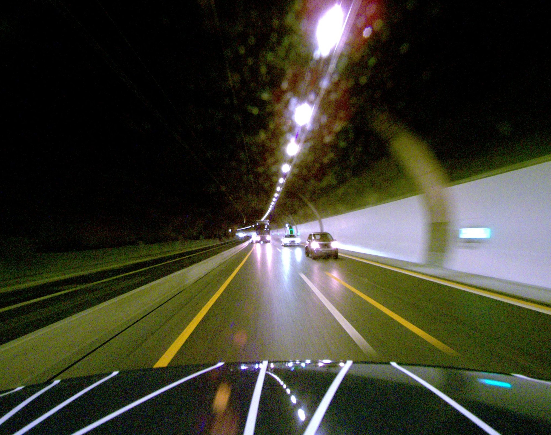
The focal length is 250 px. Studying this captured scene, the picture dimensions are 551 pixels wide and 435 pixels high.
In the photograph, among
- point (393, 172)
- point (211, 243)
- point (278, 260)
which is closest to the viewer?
point (393, 172)

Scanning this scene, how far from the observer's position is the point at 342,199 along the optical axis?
20.0 metres

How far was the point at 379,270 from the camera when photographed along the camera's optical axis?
1001 cm

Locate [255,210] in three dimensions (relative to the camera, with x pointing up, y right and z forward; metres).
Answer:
(1.75, -5.29, 66.54)

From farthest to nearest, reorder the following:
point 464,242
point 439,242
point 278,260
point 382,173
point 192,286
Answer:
1. point 278,260
2. point 382,173
3. point 439,242
4. point 464,242
5. point 192,286

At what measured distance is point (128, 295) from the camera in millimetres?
6997

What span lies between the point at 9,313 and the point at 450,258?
1334 cm

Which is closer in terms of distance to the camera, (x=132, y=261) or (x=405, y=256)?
(x=405, y=256)

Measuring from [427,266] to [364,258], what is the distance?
3665 mm

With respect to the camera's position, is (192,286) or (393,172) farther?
(393,172)

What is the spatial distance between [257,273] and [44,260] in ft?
31.0

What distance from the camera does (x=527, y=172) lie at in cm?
663

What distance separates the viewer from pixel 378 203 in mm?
14958

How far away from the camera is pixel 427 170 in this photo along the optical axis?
9941 millimetres

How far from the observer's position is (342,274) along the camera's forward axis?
9.17 metres

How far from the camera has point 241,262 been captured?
14.6 meters

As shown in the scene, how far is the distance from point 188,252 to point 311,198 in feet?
46.5

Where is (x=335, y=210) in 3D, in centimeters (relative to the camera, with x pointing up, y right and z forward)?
(59, 549, 2311)

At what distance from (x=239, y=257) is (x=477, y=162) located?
13.9 m

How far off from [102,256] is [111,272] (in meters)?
3.55

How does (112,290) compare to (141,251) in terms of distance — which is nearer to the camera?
(112,290)

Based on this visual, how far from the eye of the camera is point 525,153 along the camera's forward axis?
654 centimetres

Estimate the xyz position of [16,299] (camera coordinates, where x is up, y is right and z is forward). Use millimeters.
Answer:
(-2371, -7504, 6777)
